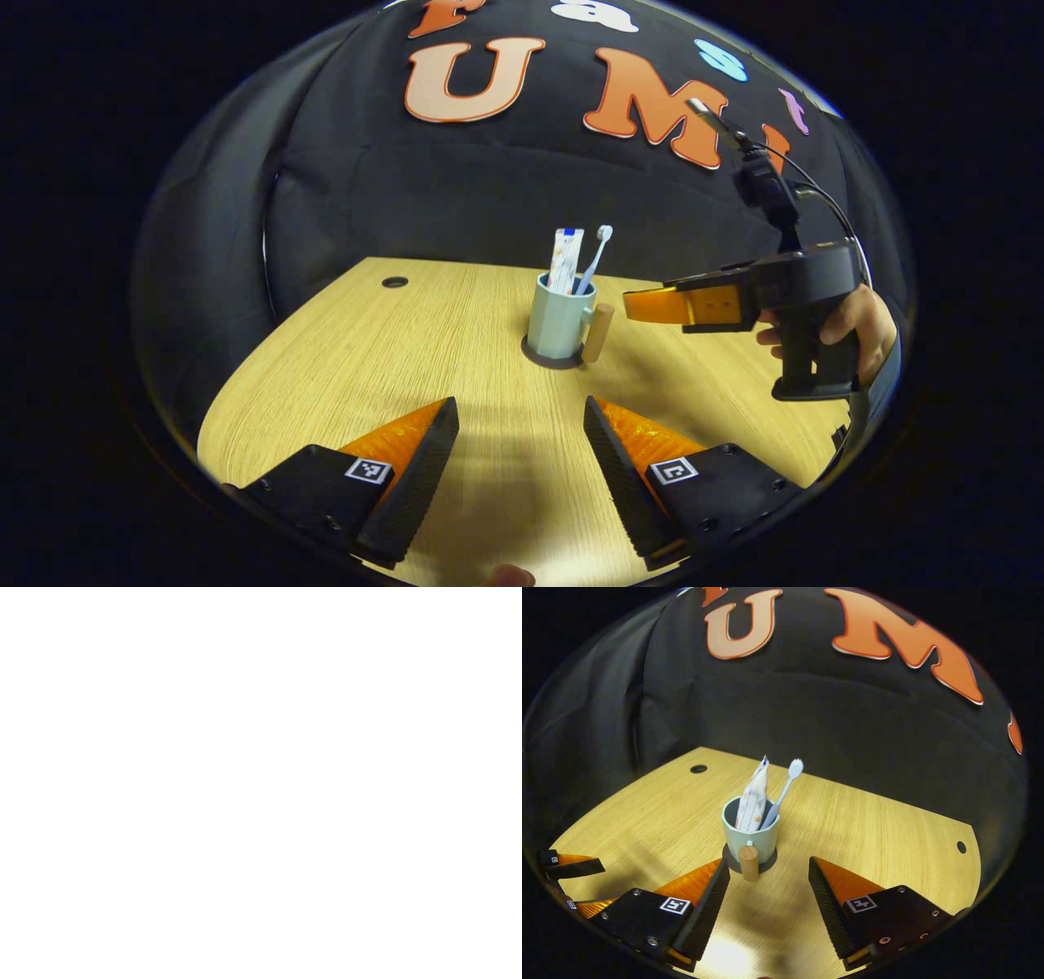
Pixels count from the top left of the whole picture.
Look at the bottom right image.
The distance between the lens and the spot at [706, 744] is 66.3cm.
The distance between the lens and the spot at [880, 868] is 28.3cm.
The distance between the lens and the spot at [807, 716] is 43.1cm.
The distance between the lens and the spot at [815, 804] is 46.4cm.
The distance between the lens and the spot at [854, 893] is 8.2cm.
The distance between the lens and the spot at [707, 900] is 7.3cm.
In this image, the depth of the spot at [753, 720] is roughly 50.6cm.
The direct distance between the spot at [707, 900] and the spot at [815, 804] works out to 41.3cm.
